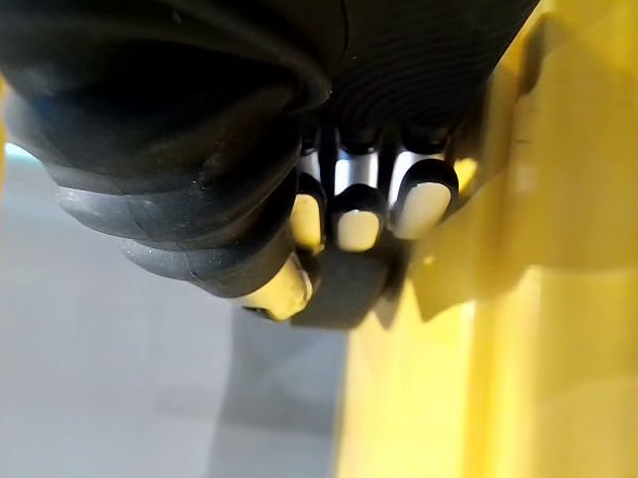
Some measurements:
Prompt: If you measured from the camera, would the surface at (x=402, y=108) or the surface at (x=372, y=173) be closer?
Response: surface at (x=402, y=108)

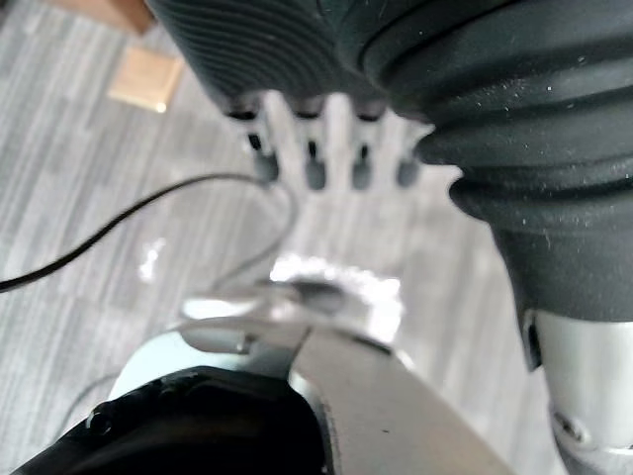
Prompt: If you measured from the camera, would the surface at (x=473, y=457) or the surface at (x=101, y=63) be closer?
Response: surface at (x=473, y=457)

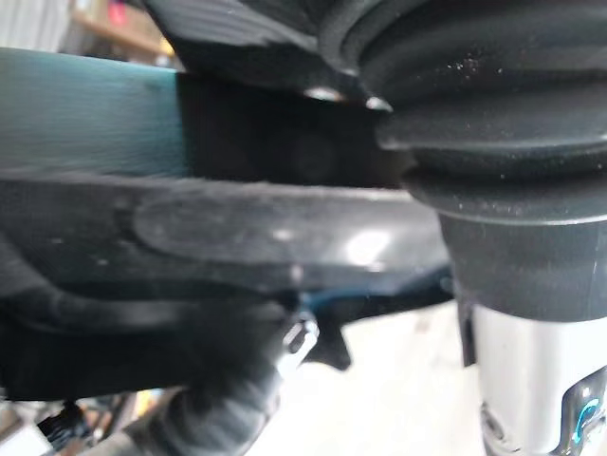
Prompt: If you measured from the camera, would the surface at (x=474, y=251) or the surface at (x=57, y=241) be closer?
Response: surface at (x=474, y=251)

